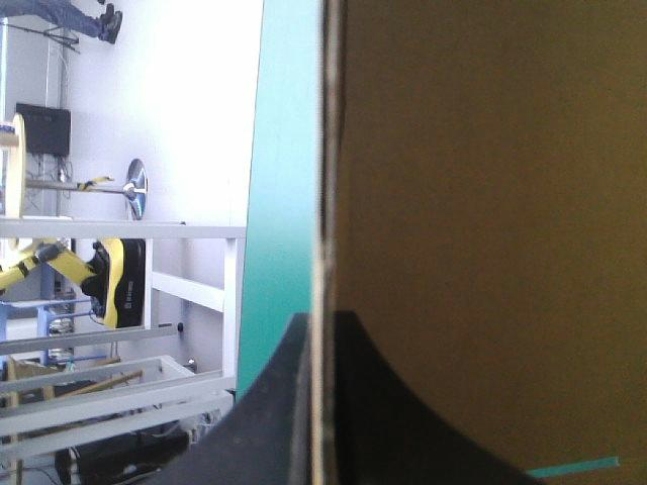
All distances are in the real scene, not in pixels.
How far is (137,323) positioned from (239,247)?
1529mm

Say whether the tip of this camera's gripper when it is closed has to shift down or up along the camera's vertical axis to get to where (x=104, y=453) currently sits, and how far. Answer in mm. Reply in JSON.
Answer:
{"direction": "down", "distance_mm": 887}

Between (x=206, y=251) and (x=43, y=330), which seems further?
(x=43, y=330)

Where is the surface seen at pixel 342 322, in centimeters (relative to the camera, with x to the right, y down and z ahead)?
(0.5, 2.3, 10.8)

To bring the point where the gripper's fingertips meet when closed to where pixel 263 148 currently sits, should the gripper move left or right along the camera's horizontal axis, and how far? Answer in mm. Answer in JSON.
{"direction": "left", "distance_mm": 57}

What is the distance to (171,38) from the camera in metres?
3.294

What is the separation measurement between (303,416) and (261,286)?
413mm

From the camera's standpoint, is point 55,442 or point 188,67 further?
point 188,67

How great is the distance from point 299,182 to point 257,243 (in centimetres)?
8.9

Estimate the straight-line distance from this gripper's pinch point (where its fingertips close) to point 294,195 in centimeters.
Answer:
32.7

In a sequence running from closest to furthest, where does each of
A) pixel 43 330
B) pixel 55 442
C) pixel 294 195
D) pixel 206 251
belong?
pixel 294 195
pixel 55 442
pixel 206 251
pixel 43 330

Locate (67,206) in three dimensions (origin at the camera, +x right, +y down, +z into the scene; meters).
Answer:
(-2.494, -0.106, 4.977)

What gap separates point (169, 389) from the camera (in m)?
1.902

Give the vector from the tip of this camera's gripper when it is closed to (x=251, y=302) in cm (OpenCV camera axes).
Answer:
(-7.0, 5.4, 37.7)

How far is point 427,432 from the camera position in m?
0.069

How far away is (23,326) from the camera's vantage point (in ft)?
13.642

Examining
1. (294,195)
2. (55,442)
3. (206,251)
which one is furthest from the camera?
(206,251)

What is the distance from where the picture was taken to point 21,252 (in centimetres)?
434.9

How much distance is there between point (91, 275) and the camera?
4073 mm

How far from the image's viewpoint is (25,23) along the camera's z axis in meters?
4.847

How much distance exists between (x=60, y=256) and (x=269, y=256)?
13.529 feet

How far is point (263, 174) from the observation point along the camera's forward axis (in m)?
0.485

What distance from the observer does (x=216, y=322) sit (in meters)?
2.623

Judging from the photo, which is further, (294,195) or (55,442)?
(55,442)

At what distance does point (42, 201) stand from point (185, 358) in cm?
293.7

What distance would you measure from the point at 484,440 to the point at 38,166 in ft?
18.219

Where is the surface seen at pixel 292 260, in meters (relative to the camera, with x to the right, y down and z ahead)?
(-0.024, 0.038, 0.443)
